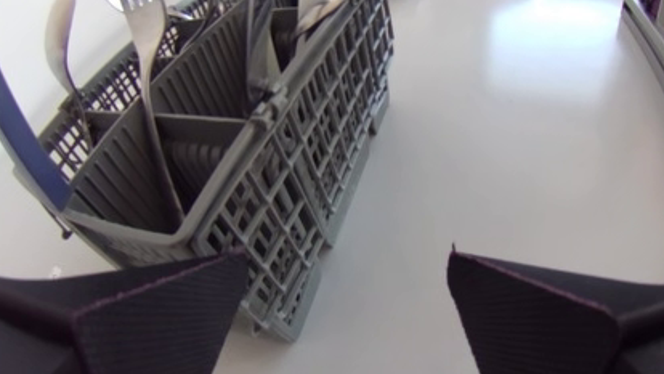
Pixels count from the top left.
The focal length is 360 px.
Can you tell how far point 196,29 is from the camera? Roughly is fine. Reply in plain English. Point 196,29 lies at roughly 9 inches from the camera.
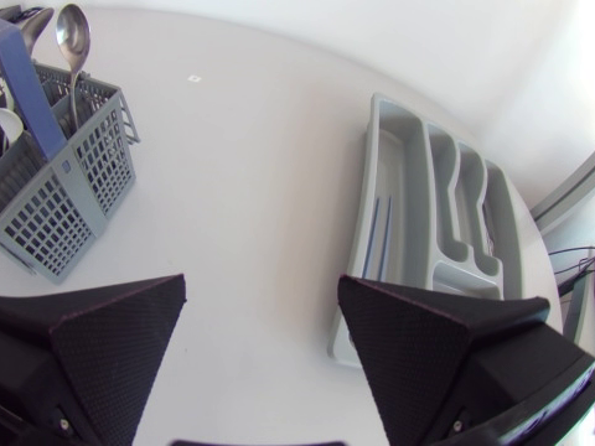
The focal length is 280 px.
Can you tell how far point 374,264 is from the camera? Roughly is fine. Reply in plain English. Point 374,264 lies at roughly 12 inches from the camera.
